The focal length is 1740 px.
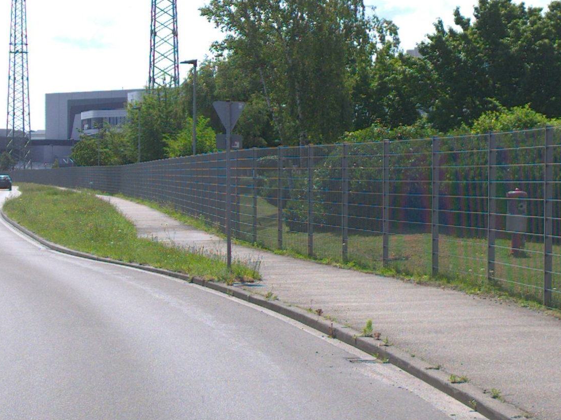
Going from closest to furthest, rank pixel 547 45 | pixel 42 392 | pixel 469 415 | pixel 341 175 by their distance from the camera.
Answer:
1. pixel 469 415
2. pixel 42 392
3. pixel 341 175
4. pixel 547 45

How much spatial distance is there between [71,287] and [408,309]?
256 inches

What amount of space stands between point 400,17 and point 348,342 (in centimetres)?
3119

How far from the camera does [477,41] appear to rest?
65.3 meters

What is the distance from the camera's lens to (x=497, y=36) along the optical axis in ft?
216

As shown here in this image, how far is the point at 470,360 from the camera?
49.4 feet

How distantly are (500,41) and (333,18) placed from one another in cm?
1969

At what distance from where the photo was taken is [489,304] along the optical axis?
69.4 ft

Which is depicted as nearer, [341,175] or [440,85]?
[341,175]

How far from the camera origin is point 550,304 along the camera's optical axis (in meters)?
20.2

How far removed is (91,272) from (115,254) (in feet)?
15.1

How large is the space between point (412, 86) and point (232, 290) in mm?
53021

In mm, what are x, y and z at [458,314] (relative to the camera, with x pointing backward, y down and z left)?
(-19647, 1174, -1994)

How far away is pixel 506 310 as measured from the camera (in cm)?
2030

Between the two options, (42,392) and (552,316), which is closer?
(42,392)

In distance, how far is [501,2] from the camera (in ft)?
215

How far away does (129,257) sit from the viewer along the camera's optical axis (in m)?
32.8

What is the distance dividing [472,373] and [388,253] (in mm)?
18432

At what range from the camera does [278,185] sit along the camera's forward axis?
3612 centimetres

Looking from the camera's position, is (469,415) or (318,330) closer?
(469,415)

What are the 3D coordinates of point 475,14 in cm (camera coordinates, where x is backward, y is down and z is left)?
(-6972, -774, -775)

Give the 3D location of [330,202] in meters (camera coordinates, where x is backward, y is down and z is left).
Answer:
(-31.62, -0.14, -0.91)

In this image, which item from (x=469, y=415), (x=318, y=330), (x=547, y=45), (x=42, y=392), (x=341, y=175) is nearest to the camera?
(x=469, y=415)
